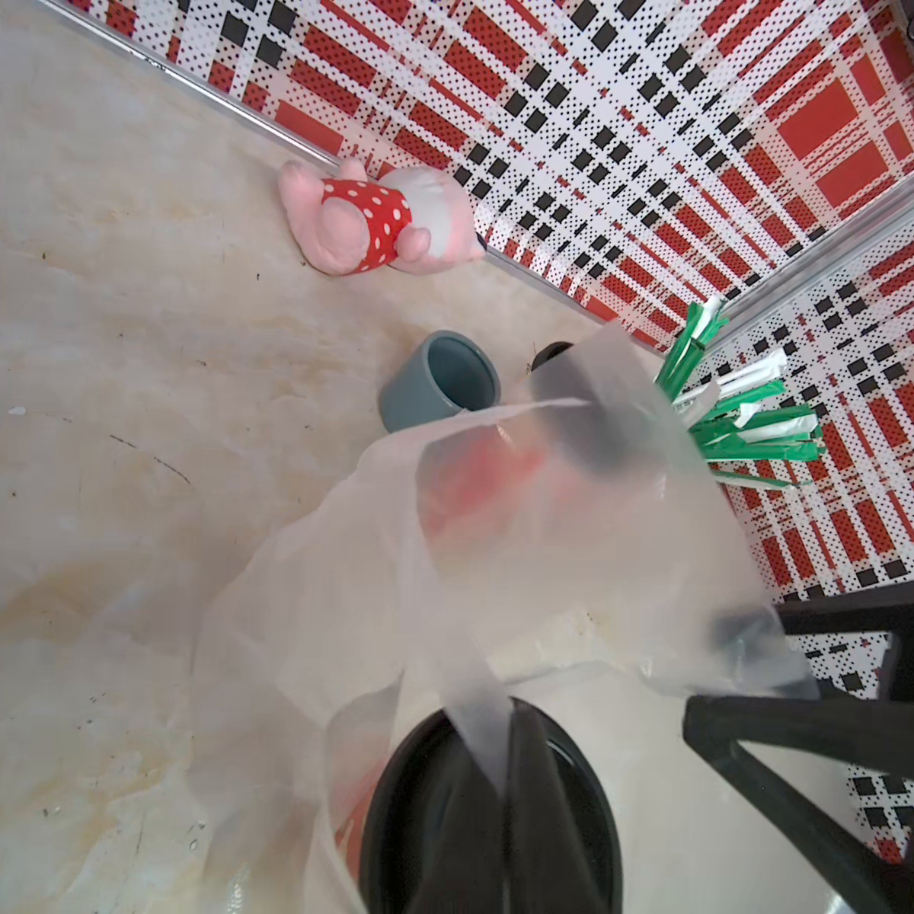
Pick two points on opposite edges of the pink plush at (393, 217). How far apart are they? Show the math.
Real size ~ 16.5 cm
Edge pixels: (288, 217), (472, 217)
Size in the image = 472 - 288 = 184 px
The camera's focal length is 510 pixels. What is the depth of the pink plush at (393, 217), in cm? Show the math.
Depth = focal length * real size / size in the image = 510 * 16.5 / 184 = 45.7 cm
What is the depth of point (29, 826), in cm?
21.2
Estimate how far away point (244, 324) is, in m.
0.379
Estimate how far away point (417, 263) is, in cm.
48.5
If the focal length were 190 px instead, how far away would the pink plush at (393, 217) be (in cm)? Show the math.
Depth = focal length * real size / size in the image = 190 * 16.5 / 184 = 17.0 cm
